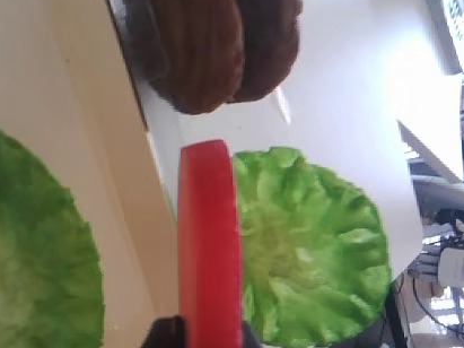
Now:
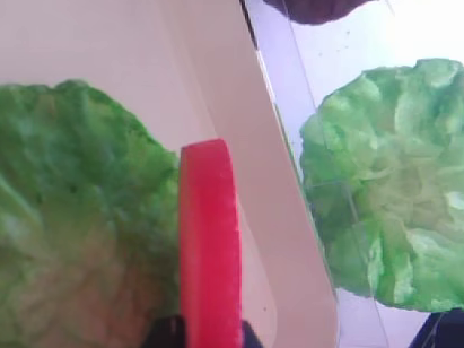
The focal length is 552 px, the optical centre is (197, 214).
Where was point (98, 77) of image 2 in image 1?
[20, 134]
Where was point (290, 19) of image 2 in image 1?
[175, 110]
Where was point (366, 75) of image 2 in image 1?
[237, 155]
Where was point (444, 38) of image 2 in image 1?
[333, 143]
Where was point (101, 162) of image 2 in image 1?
[9, 188]
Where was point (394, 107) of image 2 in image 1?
[256, 181]
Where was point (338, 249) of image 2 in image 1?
hidden
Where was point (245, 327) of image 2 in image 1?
on the gripper
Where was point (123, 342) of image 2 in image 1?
[11, 321]
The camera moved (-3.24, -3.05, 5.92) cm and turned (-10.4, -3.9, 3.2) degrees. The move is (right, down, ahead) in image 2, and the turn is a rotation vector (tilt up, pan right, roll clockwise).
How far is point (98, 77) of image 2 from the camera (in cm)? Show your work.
Same point in image 1: (20, 134)
Lens distortion: small
Corrected for the turn = (20, 134) rotated by (10.4, 3.9, -3.2) degrees = (47, 40)
Parallax in x = 47 - 98 = -51 px
Pixels from centre = 47 - 197 = -150 px
Depth = (focal length * move right - pixels from centre * move ahead) / parallax = (552 * (-3.24) - (-150) * 5.92) / (-51) = (-1788.48 - (-888)) / (-51) = -900.48 / (-51) = 17.7 cm
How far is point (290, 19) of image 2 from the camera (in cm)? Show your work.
Same point in image 1: (175, 110)
Lens distortion: small
Corrected for the turn = (175, 110) rotated by (10.4, 3.9, -3.2) degrees = (204, 2)
Parallax in x = 204 - 290 = -86 px
Pixels from centre = 204 - 197 = 7 px
Depth = (focal length * move right - pixels from centre * move ahead) / parallax = (552 * (-3.24) - 7 * 5.92) / (-86) = (-1788.48 - 41.44) / (-86) = -1829.92 / (-86) = 21.3 cm
